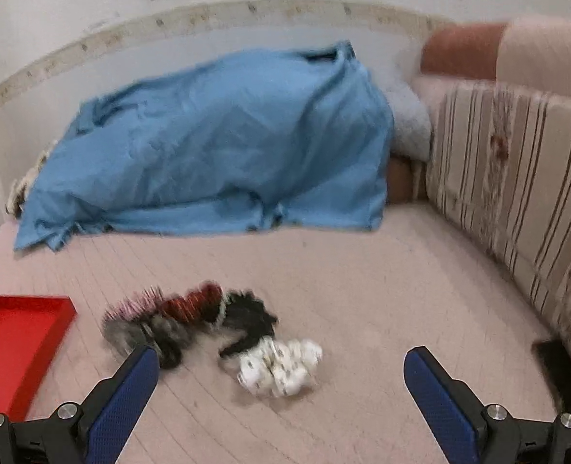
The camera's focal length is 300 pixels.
Operator: whether the spot at pixel (430, 133) is farther from the viewer than the spot at pixel (505, 179)
Robot: yes
Operator: How far off is the spot at pixel (383, 168) from whoever took this picture, in centimeters? Reply in plain English.
Robot: Approximately 62.4 cm.
Operator: Please give distance of the spot at pixel (430, 133) from the spot at pixel (341, 260). Report lengths in centimeters. Reply in plain English.
Robot: It's about 40.6 cm.
Operator: The spot at pixel (208, 236) from the spot at pixel (505, 179), distance, in centimeters? Reply in plain English.
Robot: I get 57.7 cm.
Operator: Range to the spot at pixel (341, 260), in centimeters? Reply in plain English.
Robot: I'd say 50.4 cm.
Operator: At what distance from the camera does the spot at pixel (359, 65) appear, in centimeters? Reply in plain English.
Robot: 69.0 cm from the camera.
Operator: the spot at pixel (208, 236) further from lens than the spot at pixel (504, 405)
Robot: yes
Operator: Kindly provide the distance between the spot at pixel (359, 65) and the spot at pixel (504, 405). Report lengths in centimeters. Reply in plain English.
Robot: Straight line: 79.1 cm.
